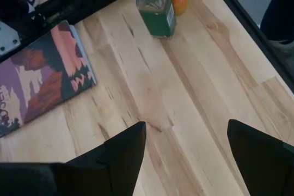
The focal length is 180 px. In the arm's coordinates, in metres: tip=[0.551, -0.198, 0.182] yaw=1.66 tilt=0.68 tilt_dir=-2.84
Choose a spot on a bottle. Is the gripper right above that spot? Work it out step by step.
Bottle: at (157, 15)
Spot straight below the gripper: (198, 146)
Error right in the picture ≈ -0.050 m
Error up in the picture ≈ 0.189 m
Picture right, in the arm's axes = (cos(yaw), sin(yaw)) = (cos(1.66), sin(1.66)) = (-0.089, 0.996)
Picture up, in the arm's axes = (-sin(yaw), cos(yaw)) = (-0.996, -0.089)
Move = error right × picture right + error up × picture up = -0.050 × (-0.089, 0.996) + 0.189 × (-0.996, -0.089) = (-0.184, -0.067) m
New position = tip + move = (0.551, -0.198) + (-0.184, -0.067) = (0.367, -0.265) m
Distance to move = √((-0.184)² + (-0.067)²) = 0.196 m
Lined up (within 0.02 m)? 0.196 ≥ 0.02, so no
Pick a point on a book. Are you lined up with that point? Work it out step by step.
Book: at (40, 82)
Spot straight below the gripper: (198, 146)
Error right in the picture ≈ -0.298 m
Error up in the picture ≈ 0.125 m
Picture right, in the arm's axes = (cos(yaw), sin(yaw)) = (cos(1.66), sin(1.66)) = (-0.089, 0.996)
Picture up, in the arm's axes = (-sin(yaw), cos(yaw)) = (-0.996, -0.089)
Move = error right × picture right + error up × picture up = -0.298 × (-0.089, 0.996) + 0.125 × (-0.996, -0.089) = (-0.098, -0.308) m
New position = tip + move = (0.551, -0.198) + (-0.098, -0.308) = (0.453, -0.506) m
Distance to move = √((-0.098)² + (-0.308)²) = 0.323 m
Lined up (within 0.02 m)? 0.323 ≥ 0.02, so no
